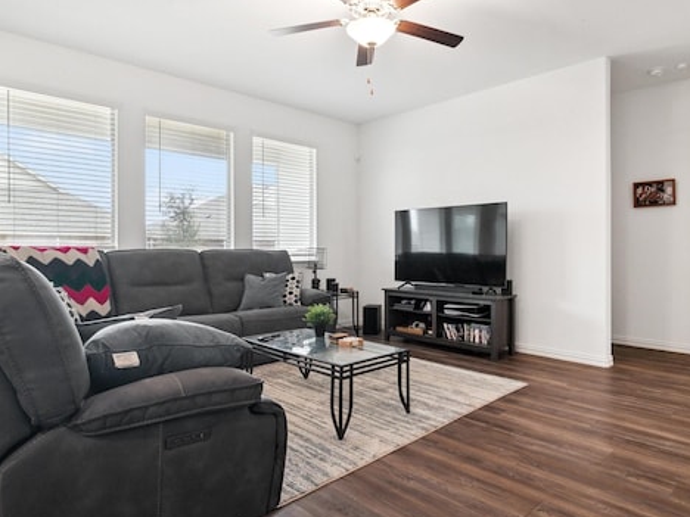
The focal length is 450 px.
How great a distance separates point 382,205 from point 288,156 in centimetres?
138

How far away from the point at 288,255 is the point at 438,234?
1740 mm

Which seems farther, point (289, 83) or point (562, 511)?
point (289, 83)

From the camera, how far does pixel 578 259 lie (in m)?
4.10

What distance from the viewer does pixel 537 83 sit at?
14.3ft

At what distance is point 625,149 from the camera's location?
184 inches

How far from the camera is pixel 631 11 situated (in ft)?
9.91

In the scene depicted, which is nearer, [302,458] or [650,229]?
[302,458]

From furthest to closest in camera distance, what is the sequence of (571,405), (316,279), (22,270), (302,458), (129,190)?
(316,279)
(129,190)
(571,405)
(302,458)
(22,270)

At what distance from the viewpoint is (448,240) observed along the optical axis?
4.82 metres

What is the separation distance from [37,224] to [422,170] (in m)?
3.93

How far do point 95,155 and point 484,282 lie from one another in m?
3.90

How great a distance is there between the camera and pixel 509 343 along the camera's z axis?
4507mm

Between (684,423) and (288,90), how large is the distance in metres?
4.62

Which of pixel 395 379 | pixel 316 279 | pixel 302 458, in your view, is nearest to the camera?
pixel 302 458

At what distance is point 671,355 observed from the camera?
13.8ft

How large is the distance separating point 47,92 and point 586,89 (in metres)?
4.77

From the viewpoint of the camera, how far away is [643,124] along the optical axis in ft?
14.9

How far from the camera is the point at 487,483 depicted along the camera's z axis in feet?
6.65

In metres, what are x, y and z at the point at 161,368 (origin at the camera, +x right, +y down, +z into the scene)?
(-0.62, 0.38, 1.62)

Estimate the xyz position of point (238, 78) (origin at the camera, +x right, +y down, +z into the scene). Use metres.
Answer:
(-1.08, -1.85, 4.70)

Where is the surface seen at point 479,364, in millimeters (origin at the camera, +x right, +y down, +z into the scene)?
(1275, 996, 4128)
